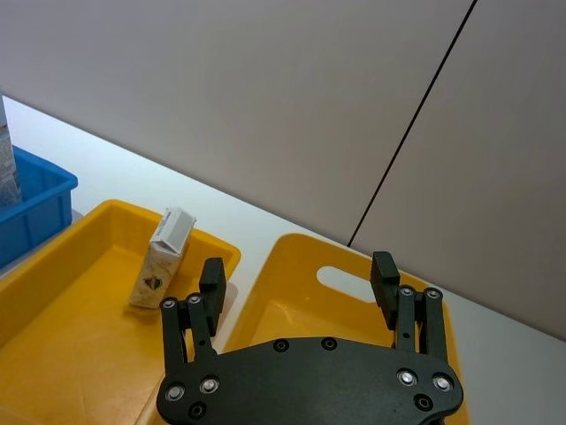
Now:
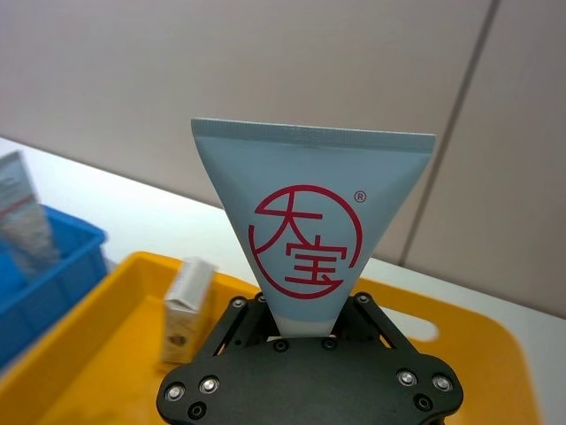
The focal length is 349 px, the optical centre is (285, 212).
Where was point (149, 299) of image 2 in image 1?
[116, 249]
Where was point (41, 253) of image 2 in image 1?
[6, 189]
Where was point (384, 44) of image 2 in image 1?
[365, 44]
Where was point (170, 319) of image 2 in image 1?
[151, 260]
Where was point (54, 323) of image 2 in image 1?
[12, 263]
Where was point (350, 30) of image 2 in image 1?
[338, 26]
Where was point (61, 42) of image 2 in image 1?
out of view
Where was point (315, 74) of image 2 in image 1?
[300, 60]
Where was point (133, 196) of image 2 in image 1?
[97, 151]
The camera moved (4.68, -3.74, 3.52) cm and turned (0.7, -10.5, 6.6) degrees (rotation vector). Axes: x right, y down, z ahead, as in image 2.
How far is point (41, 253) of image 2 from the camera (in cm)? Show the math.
Match in image 1: (6, 189)
Lens distortion: small
Corrected for the turn = (6, 189) rotated by (-0.7, 10.5, -6.6) degrees = (98, 221)
Parallax in x = 98 - 41 = 57 px
Pixels from centre = 98 - 285 = -187 px
Depth = (focal length × move right - pixels from centre × move ahead) / parallax = (349 × 4.68 - (-187) × 3.52) / 57 = (1633.32 - (-658.24)) / 57 = 2291.56 / 57 = 40.2 cm
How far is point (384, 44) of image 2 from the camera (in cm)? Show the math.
Match in image 1: (365, 44)
Lens distortion: small
Corrected for the turn = (365, 44) rotated by (-0.7, 10.5, -6.6) degrees = (414, 28)
Parallax in x = 414 - 384 = 30 px
Pixels from centre = 414 - 285 = 129 px
Depth = (focal length × move right - pixels from centre × move ahead) / parallax = (349 × 4.68 - 129 × 3.52) / 30 = (1633.32 - 454.08) / 30 = 1179.24 / 30 = 39.3 cm
